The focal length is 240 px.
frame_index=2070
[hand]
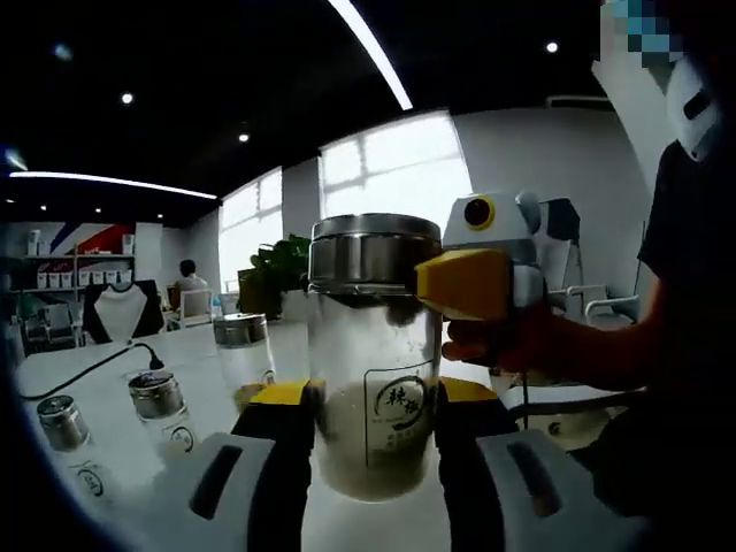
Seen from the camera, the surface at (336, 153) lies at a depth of 2.758 m.
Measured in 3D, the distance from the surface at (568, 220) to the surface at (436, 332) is 2.286 m.
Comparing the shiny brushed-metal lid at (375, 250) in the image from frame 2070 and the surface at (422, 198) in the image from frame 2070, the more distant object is the surface at (422, 198) in the image from frame 2070.
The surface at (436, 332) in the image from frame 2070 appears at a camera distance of 0.089 m.
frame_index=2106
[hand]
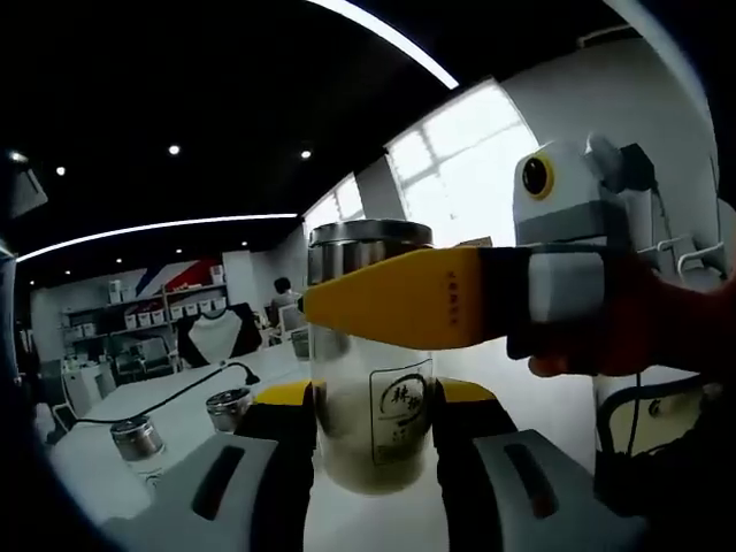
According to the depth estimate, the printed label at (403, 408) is 0.077 m from the camera.
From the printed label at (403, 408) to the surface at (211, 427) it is 0.355 m.
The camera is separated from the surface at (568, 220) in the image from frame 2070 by 1.578 m.
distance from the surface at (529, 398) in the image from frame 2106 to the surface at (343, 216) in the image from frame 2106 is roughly 3.728 m
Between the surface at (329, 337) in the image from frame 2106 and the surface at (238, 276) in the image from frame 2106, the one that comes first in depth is the surface at (329, 337) in the image from frame 2106.
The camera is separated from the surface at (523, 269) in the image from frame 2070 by 0.097 m.
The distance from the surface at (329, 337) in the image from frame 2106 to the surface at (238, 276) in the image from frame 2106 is 5.380 m.
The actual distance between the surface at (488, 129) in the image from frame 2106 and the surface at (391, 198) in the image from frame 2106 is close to 1.449 m.
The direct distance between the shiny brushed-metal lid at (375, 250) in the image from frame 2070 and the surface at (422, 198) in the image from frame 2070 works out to 2.492 m.
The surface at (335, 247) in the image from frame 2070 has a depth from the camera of 0.077 m.
